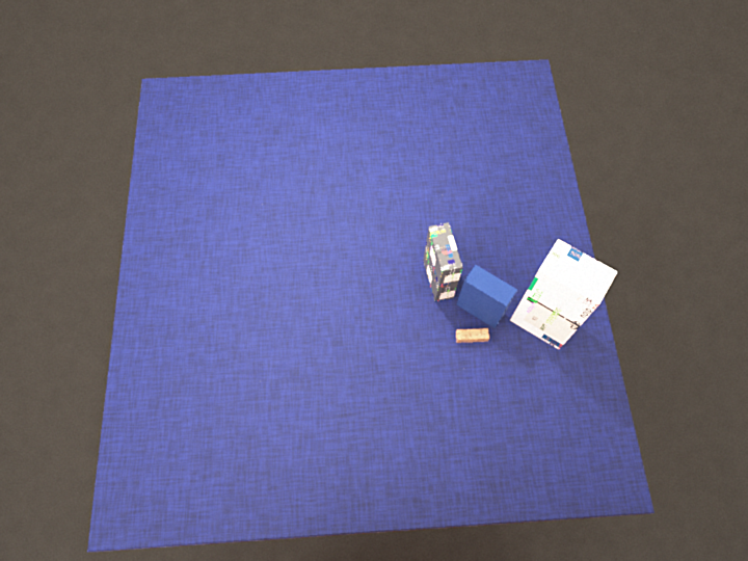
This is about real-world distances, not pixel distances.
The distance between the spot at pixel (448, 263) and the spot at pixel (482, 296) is 0.079m.
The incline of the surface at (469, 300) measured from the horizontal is 90°.
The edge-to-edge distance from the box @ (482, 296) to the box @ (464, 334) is 0.012m.
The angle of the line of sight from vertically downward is 24°.
